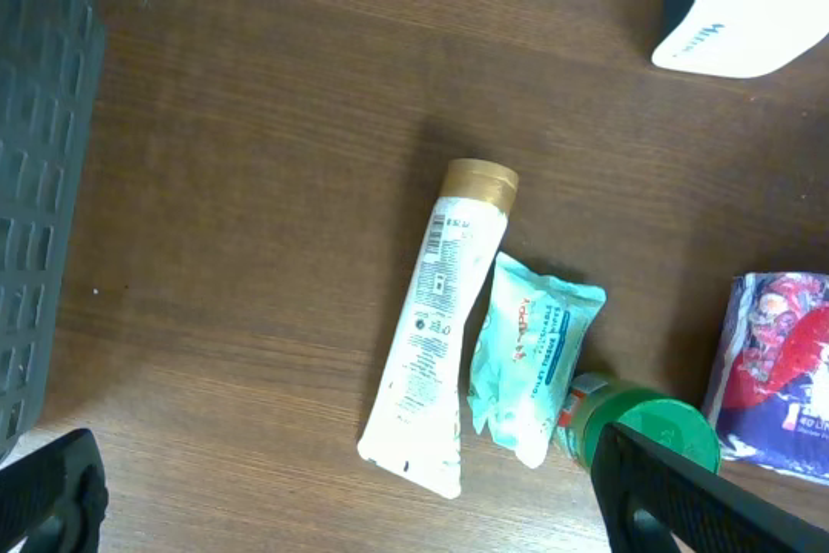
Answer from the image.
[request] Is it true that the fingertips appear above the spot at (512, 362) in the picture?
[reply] no
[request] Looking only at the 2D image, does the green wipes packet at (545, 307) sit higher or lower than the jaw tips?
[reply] higher
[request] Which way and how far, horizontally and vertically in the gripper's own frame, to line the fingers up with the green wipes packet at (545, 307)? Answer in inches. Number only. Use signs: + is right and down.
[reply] 5, 3
